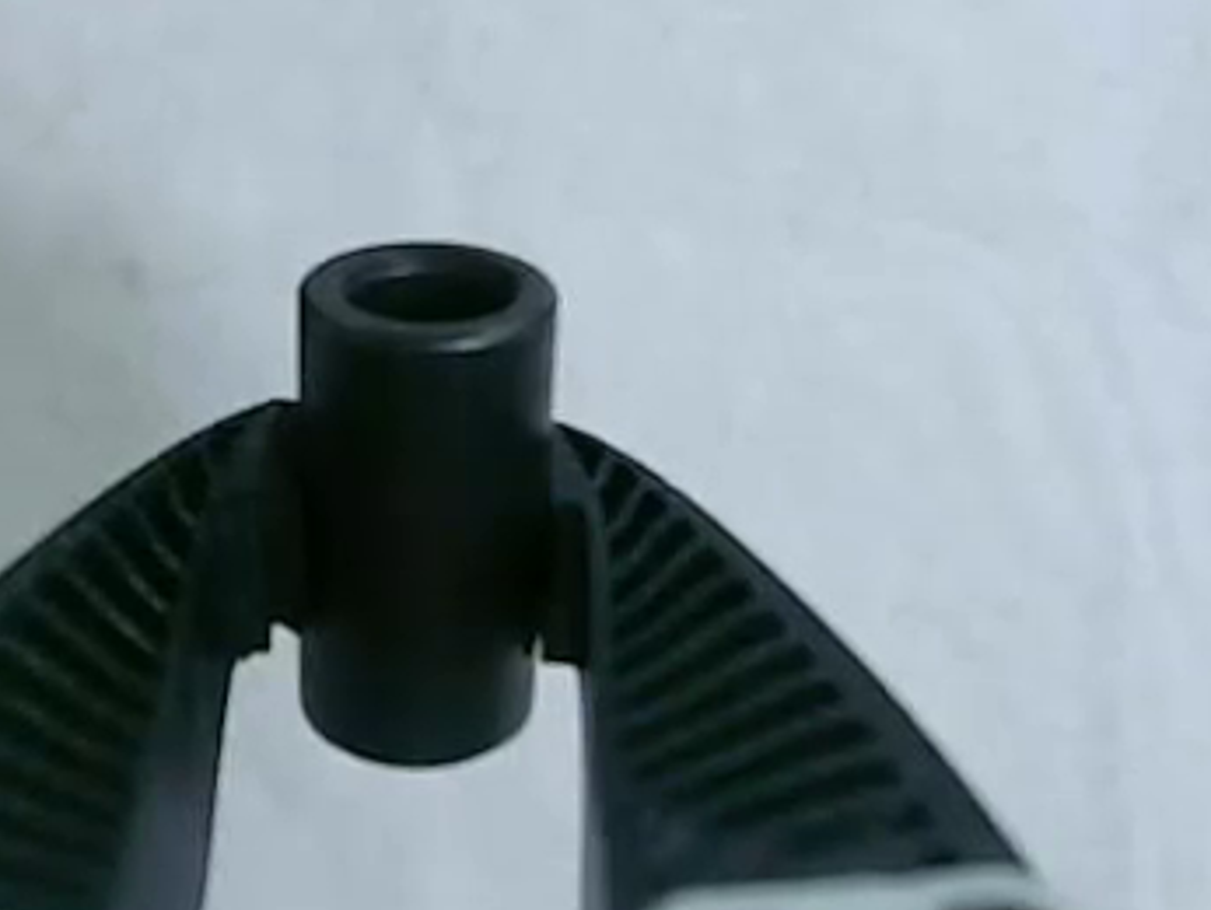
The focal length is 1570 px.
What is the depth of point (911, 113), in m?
0.217
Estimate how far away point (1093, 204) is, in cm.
21.3
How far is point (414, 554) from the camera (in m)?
0.121
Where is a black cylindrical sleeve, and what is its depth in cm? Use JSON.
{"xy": [421, 446], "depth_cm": 11.8}
